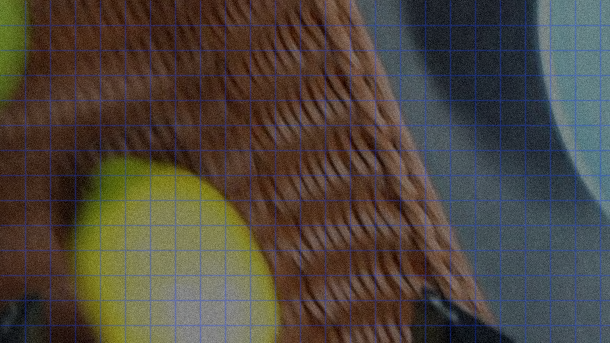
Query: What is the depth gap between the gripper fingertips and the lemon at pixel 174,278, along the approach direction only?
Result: 3.6 inches
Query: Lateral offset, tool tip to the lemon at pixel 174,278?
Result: left: 0.6 inches
